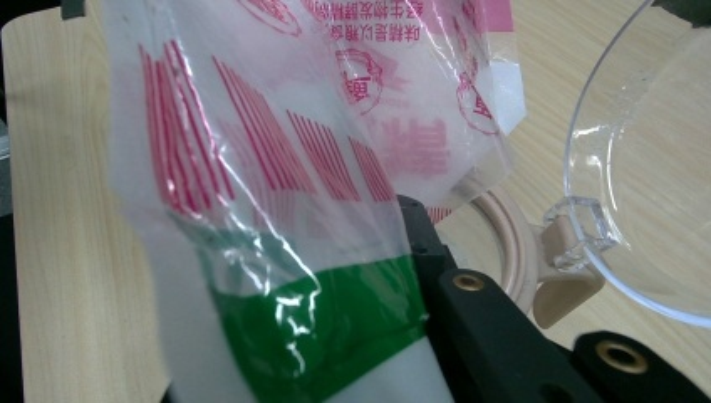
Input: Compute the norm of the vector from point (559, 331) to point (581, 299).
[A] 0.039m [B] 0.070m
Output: [B]
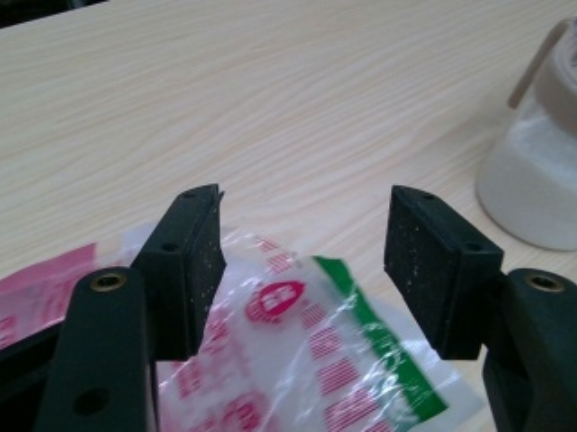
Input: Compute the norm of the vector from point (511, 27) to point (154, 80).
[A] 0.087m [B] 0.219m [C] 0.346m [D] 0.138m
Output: [C]
